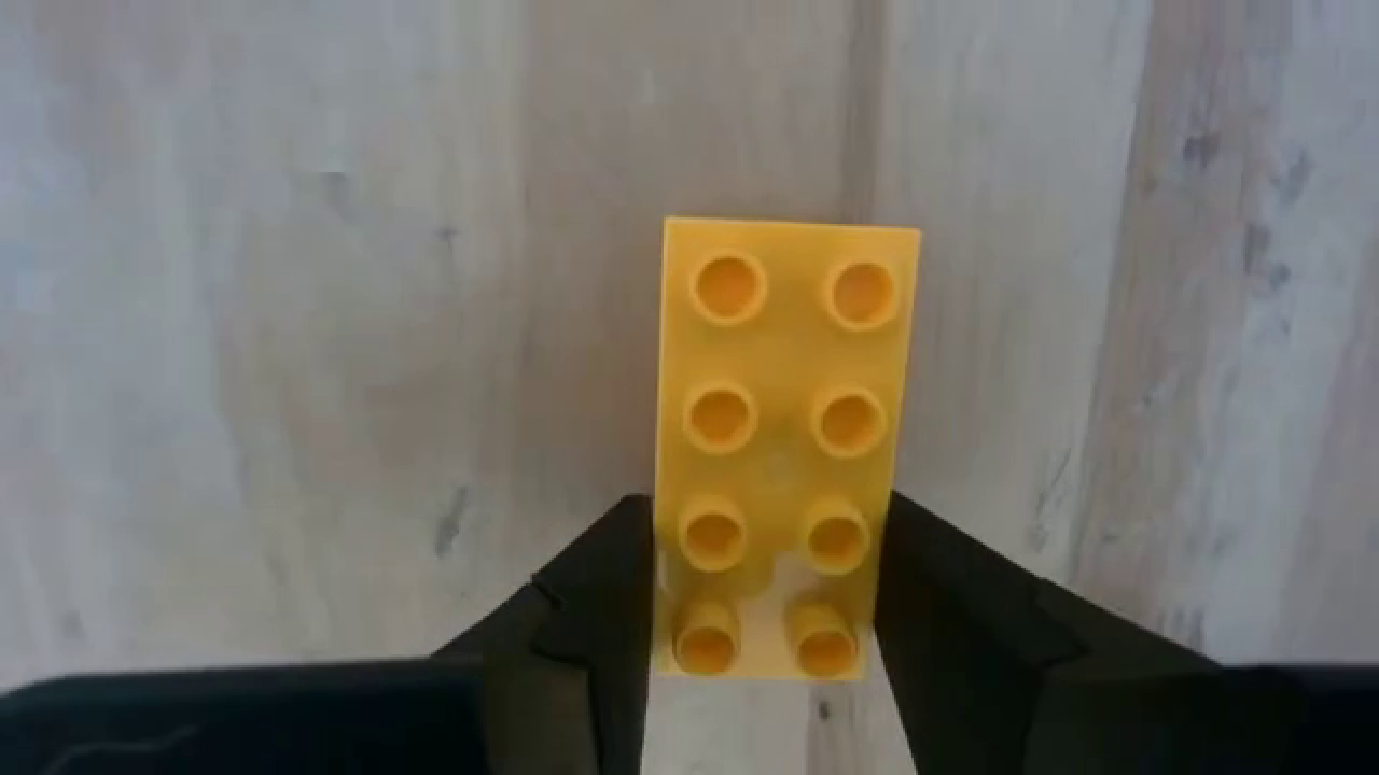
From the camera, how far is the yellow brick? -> around 8.9 cm
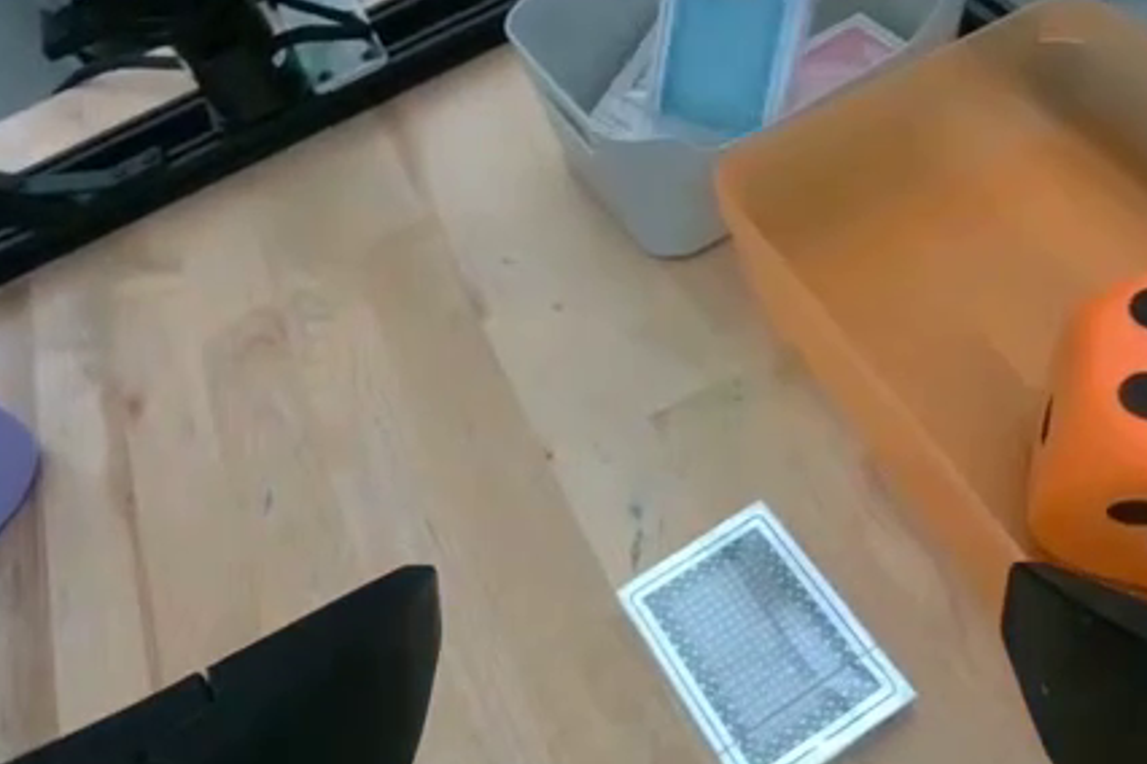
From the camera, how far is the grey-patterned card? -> around 30.2 cm
